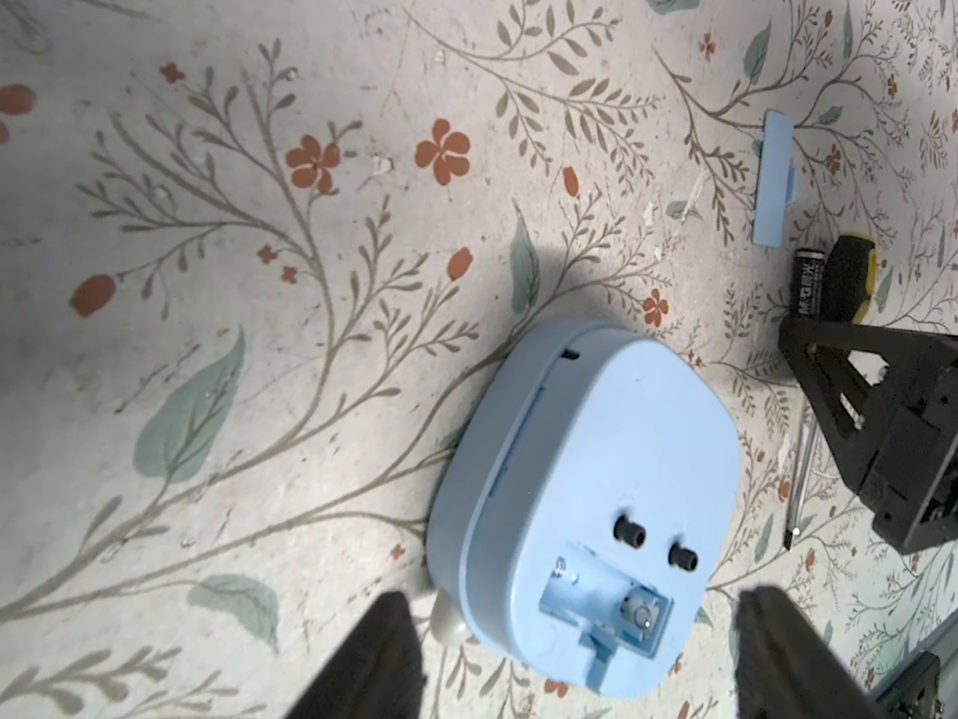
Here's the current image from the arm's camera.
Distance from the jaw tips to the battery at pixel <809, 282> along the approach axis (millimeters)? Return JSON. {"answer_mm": 199}
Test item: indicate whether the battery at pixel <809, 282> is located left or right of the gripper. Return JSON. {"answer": "right"}
